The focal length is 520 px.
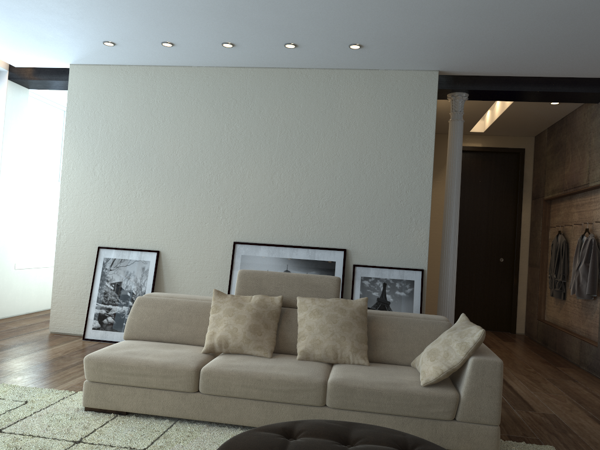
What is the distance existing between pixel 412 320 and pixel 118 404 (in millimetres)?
2040

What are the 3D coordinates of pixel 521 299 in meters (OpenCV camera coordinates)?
(3.33, 1.12, 7.82)

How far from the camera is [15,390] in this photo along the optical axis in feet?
11.9

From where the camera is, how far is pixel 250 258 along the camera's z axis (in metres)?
5.39

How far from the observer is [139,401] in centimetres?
325

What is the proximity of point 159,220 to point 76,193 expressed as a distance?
3.31 feet

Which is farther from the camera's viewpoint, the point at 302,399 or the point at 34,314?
the point at 34,314

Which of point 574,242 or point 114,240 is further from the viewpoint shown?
point 574,242

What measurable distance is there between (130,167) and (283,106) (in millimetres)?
1804

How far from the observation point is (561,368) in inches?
220

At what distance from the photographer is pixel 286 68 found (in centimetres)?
547

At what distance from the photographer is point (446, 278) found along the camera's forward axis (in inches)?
219

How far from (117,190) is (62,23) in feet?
5.80

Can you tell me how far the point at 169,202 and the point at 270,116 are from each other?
142 cm

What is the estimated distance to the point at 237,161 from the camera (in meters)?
5.50

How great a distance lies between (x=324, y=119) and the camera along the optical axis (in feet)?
17.7

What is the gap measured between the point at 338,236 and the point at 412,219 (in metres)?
0.76

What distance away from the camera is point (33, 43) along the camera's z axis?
17.1 feet

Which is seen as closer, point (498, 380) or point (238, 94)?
point (498, 380)

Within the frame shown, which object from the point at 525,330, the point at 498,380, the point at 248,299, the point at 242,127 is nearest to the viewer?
the point at 498,380

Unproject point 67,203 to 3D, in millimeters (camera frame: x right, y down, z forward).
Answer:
(-2572, -237, 5752)

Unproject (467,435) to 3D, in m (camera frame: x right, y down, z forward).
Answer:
(0.96, 1.20, 2.97)

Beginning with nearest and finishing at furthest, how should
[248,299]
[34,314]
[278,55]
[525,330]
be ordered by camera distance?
[248,299], [278,55], [34,314], [525,330]
